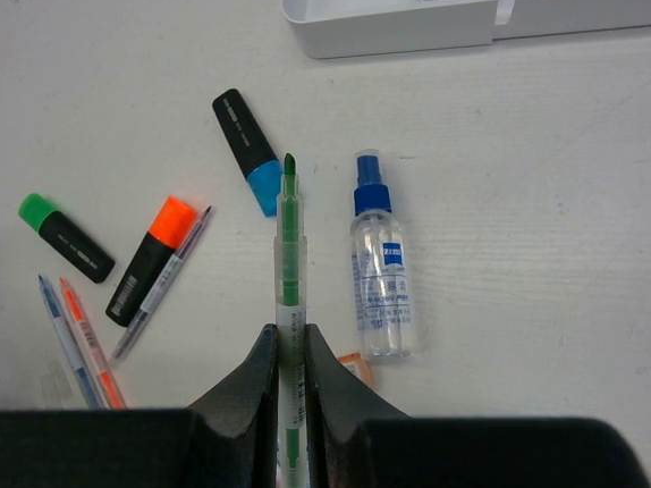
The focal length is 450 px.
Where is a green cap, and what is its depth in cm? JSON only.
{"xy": [36, 209], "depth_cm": 37.0}
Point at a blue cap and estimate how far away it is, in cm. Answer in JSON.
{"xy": [372, 193], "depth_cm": 27.4}
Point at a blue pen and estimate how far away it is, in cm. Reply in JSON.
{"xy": [90, 392], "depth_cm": 34.5}
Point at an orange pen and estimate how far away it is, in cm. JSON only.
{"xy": [100, 369], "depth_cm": 34.2}
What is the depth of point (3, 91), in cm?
42.8
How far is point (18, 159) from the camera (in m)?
0.409
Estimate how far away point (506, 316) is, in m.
0.262
